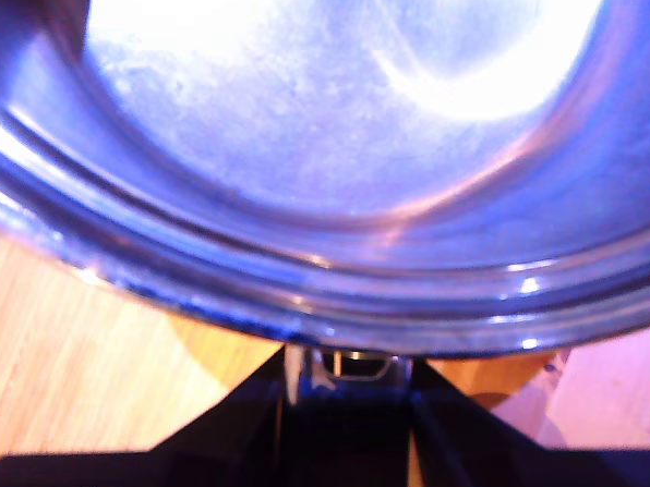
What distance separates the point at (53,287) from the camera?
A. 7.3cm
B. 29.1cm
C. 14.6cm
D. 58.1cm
B
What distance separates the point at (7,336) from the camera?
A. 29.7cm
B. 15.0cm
A
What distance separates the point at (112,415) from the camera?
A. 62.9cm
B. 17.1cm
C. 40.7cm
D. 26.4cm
D
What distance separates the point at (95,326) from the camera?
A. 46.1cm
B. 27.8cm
B
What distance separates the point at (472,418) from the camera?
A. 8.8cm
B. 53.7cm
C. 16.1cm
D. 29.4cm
A
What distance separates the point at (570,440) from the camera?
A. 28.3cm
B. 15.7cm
A
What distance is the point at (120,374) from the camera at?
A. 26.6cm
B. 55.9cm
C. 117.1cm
A
